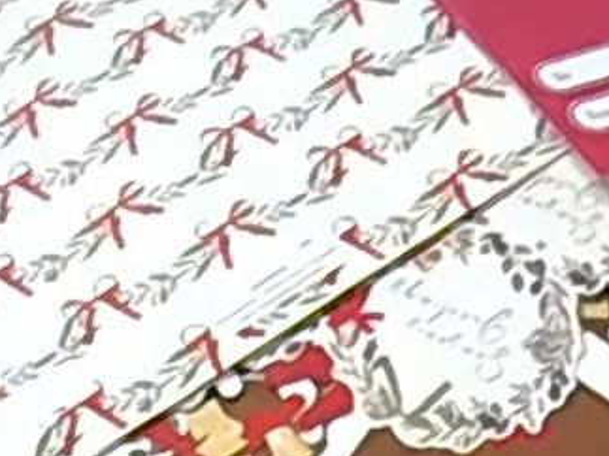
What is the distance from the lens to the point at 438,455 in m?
0.335

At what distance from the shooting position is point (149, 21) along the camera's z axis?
1.365 feet

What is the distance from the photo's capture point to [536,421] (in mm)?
341

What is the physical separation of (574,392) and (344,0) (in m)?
0.152

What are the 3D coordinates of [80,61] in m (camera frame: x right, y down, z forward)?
(-0.072, -0.054, 0.409)

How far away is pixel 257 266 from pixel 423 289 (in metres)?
0.047

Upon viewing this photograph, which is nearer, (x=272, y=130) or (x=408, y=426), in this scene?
(x=408, y=426)

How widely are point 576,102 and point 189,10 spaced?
128 mm

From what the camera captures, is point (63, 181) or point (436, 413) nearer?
point (436, 413)

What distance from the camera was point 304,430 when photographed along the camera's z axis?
0.339 m

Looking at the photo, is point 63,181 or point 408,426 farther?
point 63,181

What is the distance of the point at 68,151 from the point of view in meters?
0.389

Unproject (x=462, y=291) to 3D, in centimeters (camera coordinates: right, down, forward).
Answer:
(4.4, 1.7, 36.1)

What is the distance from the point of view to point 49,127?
15.58 inches

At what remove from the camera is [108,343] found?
35.1cm

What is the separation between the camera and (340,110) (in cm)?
39.3

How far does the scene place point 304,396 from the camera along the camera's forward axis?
345 mm

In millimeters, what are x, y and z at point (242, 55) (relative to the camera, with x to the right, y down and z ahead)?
(-20, -55, 406)

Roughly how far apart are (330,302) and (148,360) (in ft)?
0.173

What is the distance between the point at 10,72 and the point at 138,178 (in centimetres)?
6.4

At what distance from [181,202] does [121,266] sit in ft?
0.088
